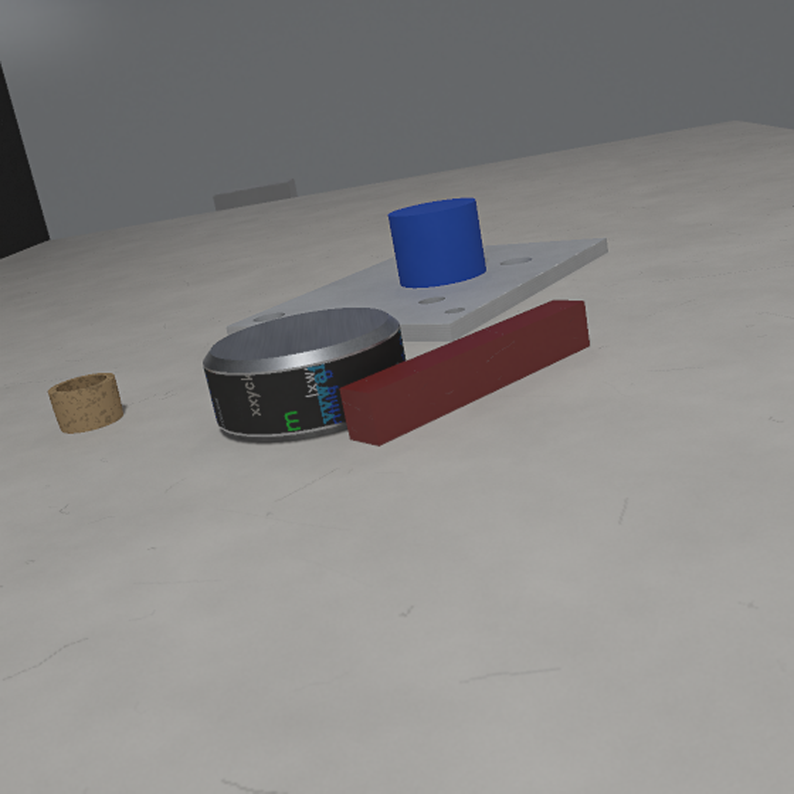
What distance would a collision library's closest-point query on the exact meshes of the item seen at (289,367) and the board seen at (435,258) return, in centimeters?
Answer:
6 cm
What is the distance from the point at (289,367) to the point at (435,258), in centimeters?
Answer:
23 cm
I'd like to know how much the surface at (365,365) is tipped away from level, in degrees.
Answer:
90°
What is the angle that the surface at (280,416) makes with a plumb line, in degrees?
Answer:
0°
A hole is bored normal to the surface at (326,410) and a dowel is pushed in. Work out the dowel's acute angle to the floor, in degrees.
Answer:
0°
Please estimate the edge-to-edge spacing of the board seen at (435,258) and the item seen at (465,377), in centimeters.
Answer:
6 cm
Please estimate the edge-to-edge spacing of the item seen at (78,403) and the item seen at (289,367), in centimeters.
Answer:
6 cm
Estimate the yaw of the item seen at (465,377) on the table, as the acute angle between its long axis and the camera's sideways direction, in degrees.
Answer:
42°
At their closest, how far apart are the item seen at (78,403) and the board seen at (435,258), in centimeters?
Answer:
11 cm
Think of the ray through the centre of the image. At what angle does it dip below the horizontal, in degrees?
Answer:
17°
